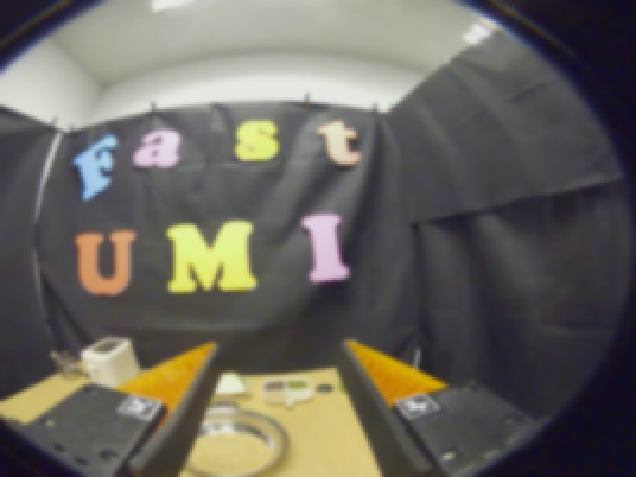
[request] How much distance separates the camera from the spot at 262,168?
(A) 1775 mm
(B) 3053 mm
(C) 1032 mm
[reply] C
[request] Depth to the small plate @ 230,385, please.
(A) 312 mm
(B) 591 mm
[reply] B
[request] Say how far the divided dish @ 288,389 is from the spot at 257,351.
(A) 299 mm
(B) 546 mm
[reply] A
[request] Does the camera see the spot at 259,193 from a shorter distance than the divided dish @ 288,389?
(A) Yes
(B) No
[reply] B
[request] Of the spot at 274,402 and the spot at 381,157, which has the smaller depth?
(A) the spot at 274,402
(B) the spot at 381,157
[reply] A
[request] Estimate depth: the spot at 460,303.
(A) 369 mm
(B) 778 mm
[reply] B
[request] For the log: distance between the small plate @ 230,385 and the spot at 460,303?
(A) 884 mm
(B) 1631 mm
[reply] A
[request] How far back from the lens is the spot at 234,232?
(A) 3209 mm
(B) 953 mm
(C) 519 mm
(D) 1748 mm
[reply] B
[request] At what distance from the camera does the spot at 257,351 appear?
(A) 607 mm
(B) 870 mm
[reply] B
